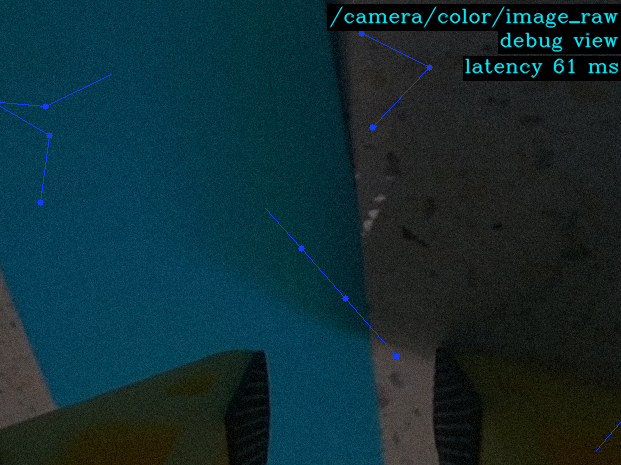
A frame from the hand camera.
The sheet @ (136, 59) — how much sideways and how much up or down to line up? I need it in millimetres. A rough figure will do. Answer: Left 34mm / up 36mm
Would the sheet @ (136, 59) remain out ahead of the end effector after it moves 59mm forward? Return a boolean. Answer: False
